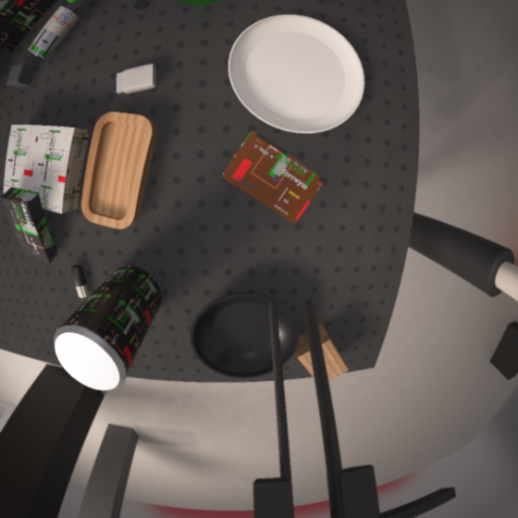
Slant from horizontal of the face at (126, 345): 90°
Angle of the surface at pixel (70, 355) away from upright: 90°
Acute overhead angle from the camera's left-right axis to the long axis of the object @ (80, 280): 89°
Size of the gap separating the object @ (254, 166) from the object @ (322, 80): 15 millimeters
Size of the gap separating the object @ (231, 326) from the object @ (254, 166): 77 millimeters
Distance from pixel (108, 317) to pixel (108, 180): 134 millimeters
